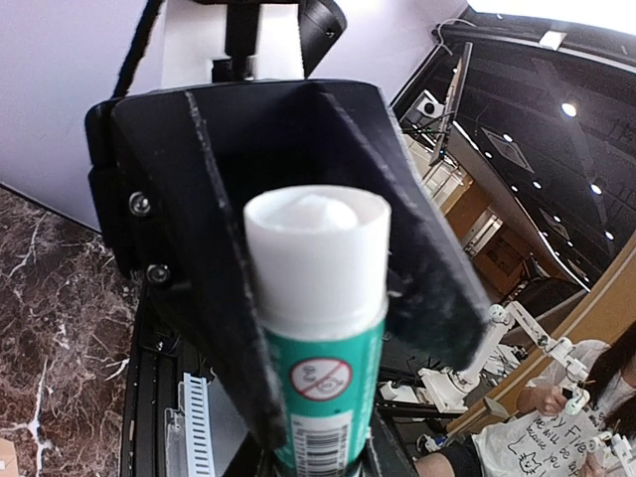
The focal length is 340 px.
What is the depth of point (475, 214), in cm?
560.7
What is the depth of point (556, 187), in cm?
421.5
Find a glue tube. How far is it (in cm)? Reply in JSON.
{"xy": [316, 238], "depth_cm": 4.3}
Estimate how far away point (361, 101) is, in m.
0.086
